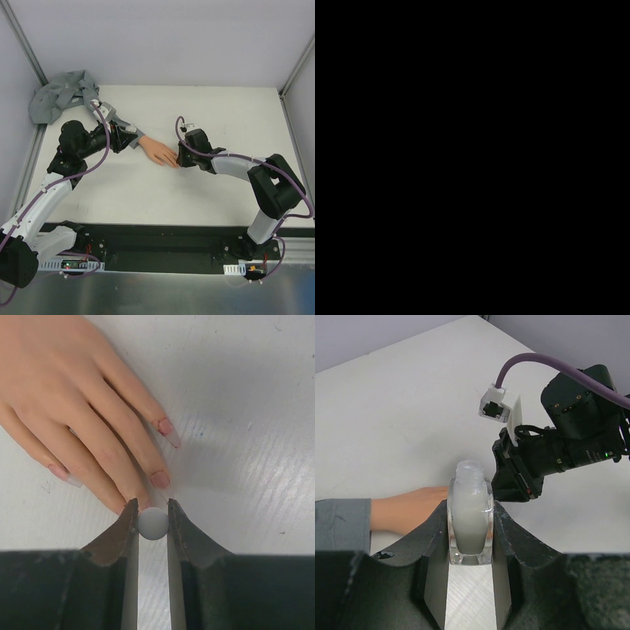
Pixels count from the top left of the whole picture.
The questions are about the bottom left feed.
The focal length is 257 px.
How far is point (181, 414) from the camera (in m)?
0.159
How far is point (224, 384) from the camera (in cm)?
15.1
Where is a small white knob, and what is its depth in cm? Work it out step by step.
Position in the image: (153, 523)
Opposite edges: (153, 507), (153, 540)
Size in the image = 540 − 507 = 33 px
Actual size ≈ 1.5 cm
Distance from the camera = focal length × actual size / size in the image = 257 × 1.5 / 33 = 11.7 cm
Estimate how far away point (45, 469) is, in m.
0.189
